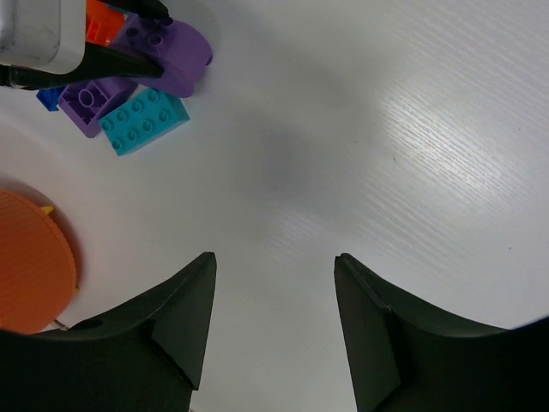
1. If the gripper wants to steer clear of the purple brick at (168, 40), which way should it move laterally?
right
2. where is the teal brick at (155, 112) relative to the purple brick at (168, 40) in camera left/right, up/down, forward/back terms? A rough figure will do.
left by 0.02 m, down by 0.04 m, forward by 0.04 m
